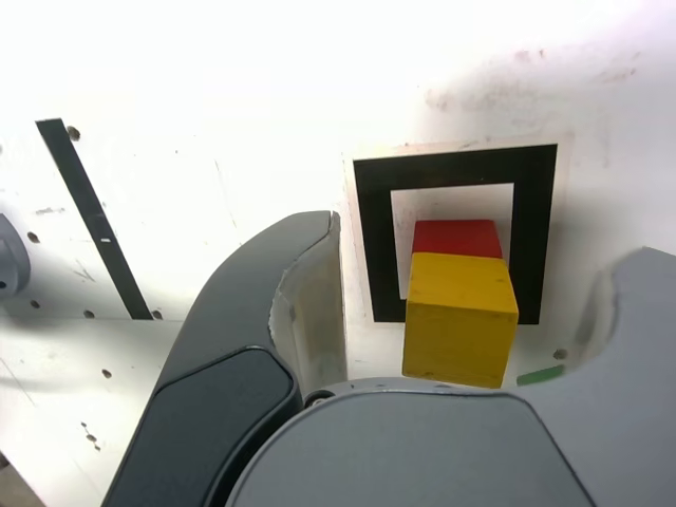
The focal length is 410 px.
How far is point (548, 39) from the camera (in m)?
0.172
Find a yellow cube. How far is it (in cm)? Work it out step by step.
Pixel: (461, 305)
Edges: (406, 312), (515, 325)
Apparent span = sqrt((515 - 406)^2 + (325 - 312)^2) = 110 px
Physical span ≈ 4.0 cm
Depth = focal length * physical span / apparent span = 410 * 4.0 / 110 = 14.9 cm
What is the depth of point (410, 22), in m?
0.180
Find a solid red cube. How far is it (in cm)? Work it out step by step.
Pixel: (472, 238)
Edges: (415, 234), (498, 239)
Apparent span = sqrt((498 - 415)^2 + (239 - 234)^2) = 83 px
Physical span ≈ 4.0 cm
Depth = focal length * physical span / apparent span = 410 * 4.0 / 83 = 19.8 cm
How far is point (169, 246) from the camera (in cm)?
27.2
